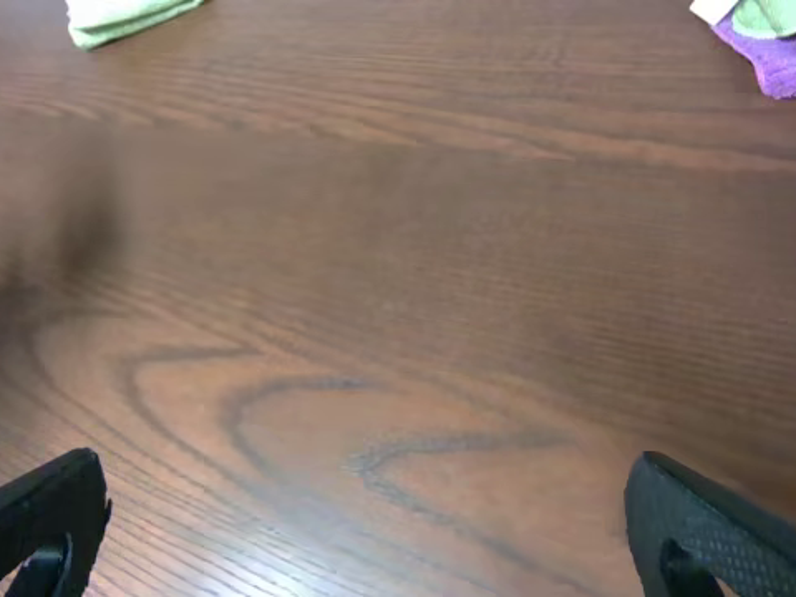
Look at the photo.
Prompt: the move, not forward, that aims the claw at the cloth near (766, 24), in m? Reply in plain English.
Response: The move is 0.254 meters to the right and 0.088 meters up.

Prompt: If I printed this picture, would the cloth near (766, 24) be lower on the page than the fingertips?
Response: No.

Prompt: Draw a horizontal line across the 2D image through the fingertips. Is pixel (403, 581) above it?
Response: No.

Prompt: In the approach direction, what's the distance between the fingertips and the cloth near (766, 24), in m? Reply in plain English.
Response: Estimated 0.305 meters.

